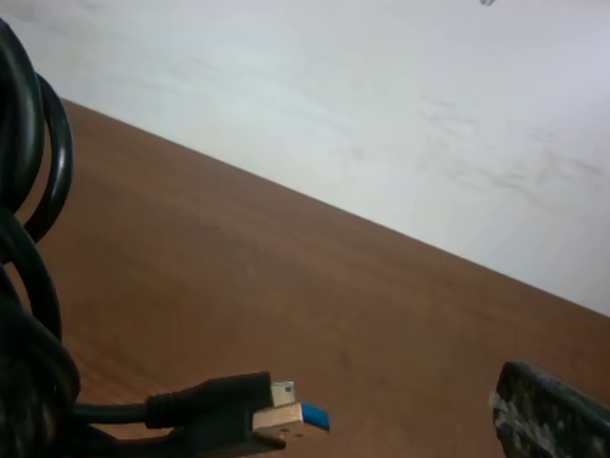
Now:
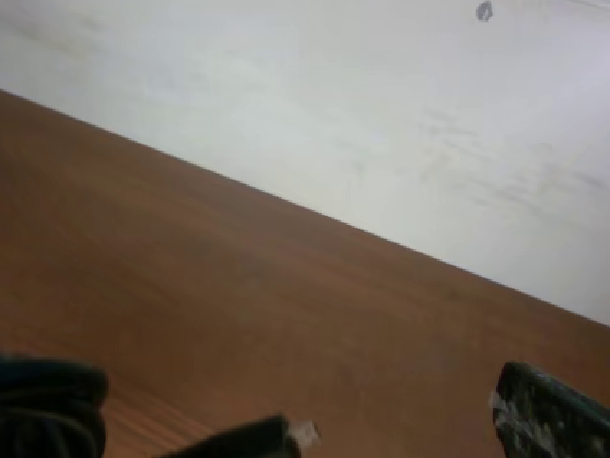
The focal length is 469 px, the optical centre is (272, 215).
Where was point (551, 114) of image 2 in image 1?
[552, 102]
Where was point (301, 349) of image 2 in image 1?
[298, 334]
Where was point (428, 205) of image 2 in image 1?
[426, 193]
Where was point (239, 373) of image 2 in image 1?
[236, 357]
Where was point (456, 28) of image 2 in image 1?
[458, 13]
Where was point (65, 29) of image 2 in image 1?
[63, 11]
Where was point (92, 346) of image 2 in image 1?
[89, 328]
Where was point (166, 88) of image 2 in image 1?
[165, 72]
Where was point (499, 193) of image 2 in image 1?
[499, 181]
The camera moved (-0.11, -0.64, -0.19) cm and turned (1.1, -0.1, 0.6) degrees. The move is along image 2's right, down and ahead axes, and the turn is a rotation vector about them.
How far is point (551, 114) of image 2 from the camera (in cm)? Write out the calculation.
Same point in image 1: (552, 102)
Lens distortion: small
Corrected for the turn = (552, 102) rotated by (-1.1, 0.1, -0.6) degrees = (551, 108)
Disparity in y = 108 - 114 = -6 px, too small to triangulate
Depth: about 54.3 cm
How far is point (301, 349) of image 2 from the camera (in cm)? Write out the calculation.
Same point in image 1: (298, 334)
Lens distortion: small
Corrected for the turn = (298, 334) rotated by (-1.1, 0.1, -0.6) degrees = (300, 343)
Disparity in y = 343 - 349 = -6 px, too small to triangulate
Depth: about 51.4 cm
